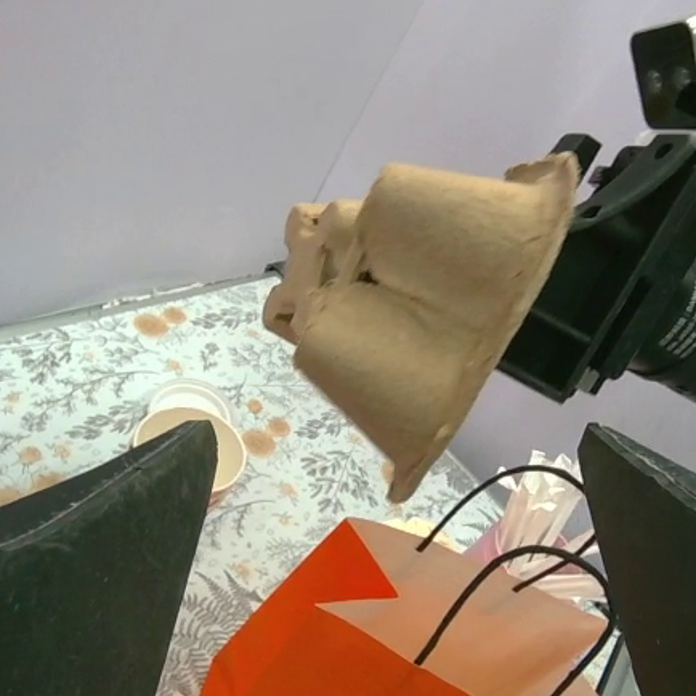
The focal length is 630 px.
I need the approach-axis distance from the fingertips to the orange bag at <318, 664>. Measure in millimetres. 9 millimetres in the pointing direction.
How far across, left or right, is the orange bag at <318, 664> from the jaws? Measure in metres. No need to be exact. 0.05 metres left, approximately.
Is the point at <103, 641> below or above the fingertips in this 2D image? In the 2D image, the point at <103, 641> is below the fingertips.
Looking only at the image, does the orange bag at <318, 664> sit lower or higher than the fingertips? The orange bag at <318, 664> is lower in the image.
